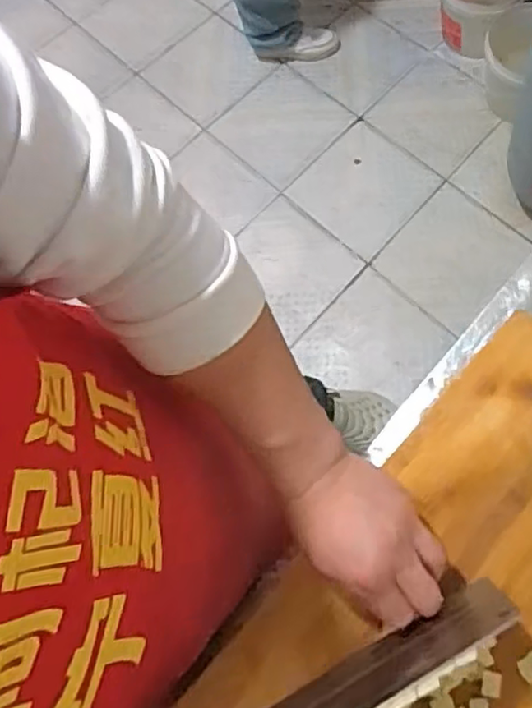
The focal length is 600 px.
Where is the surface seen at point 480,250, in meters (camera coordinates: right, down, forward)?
(0.521, -0.253, 1.367)

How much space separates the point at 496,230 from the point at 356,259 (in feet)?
1.15

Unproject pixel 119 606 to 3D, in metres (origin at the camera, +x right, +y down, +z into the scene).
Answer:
(-0.063, 0.113, 0.369)

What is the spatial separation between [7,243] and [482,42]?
1.54 metres

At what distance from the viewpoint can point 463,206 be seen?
1.39 metres

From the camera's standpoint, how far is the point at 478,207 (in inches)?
54.36

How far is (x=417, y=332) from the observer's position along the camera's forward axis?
1.40 metres

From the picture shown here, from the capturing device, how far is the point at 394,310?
1421mm

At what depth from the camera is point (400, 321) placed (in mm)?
1415

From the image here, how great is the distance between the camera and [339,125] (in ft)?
5.08

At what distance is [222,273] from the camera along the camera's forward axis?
0.38 metres

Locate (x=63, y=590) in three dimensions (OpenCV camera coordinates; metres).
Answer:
(-0.083, 0.096, 0.342)

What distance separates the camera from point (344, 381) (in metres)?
1.40

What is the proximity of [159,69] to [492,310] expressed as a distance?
1651 millimetres

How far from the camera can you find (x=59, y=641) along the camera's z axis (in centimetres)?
34.4

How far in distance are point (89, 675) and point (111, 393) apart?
0.13 metres
